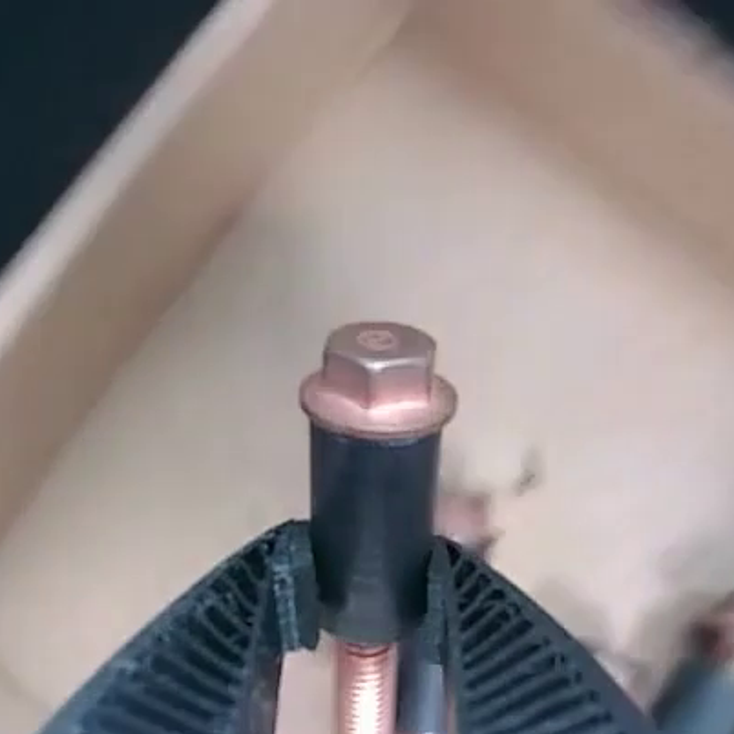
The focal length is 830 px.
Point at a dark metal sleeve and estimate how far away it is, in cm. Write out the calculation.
Pixel: (375, 488)
Edges: (310, 533), (432, 540)
Apparent span = √((432 - 310)² + (540 - 533)²) = 122 px
Real span ≈ 1.8 cm
Depth = focal length × real span / apparent span = 830 × 1.8 / 122 = 12.2 cm
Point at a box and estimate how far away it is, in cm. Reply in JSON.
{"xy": [694, 311], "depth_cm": 16.5}
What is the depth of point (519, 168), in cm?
16.7
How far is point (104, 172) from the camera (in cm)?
12.6
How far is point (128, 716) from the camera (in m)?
0.091
